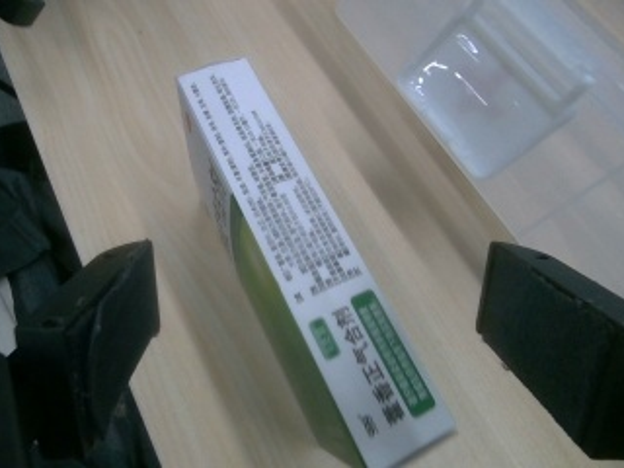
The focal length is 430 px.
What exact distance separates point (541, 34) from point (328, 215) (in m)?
0.12

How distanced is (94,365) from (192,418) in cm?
14.0

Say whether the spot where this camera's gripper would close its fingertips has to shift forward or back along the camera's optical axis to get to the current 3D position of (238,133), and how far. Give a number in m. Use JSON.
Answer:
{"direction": "forward", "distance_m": 0.029}

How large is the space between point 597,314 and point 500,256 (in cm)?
2.6

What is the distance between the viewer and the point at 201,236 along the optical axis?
0.22 metres

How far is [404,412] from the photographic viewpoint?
11.5cm

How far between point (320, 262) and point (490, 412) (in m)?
0.14

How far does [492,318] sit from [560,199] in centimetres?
20.8

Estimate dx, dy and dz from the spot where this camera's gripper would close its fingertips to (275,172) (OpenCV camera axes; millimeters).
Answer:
(-12, -26, 25)

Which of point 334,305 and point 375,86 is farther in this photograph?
point 375,86

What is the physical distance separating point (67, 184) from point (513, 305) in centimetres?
22.3

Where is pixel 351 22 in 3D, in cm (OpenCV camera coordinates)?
(2.8, -14.8, 29.8)

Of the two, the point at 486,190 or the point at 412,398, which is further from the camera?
the point at 486,190

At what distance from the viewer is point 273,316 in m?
0.16

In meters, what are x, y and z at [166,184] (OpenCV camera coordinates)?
(-0.081, -0.028, 0.231)

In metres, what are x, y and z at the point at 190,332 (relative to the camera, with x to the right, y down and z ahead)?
(-0.060, 0.048, 0.204)

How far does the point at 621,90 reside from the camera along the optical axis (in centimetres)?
31.5

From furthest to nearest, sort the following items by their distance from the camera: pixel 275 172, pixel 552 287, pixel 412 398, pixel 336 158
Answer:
pixel 336 158
pixel 275 172
pixel 412 398
pixel 552 287

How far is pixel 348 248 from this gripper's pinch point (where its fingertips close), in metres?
0.02

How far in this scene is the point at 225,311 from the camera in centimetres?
21.1

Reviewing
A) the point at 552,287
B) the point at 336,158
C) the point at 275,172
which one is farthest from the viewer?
the point at 336,158

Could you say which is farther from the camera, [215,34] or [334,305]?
[215,34]

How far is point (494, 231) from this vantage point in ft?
0.83

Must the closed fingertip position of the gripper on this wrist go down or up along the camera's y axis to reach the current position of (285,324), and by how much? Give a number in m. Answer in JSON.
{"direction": "down", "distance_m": 0.023}

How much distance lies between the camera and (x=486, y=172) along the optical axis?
0.647 feet

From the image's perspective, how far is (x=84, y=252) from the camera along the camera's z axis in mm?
209

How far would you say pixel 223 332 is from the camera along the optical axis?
0.21 metres
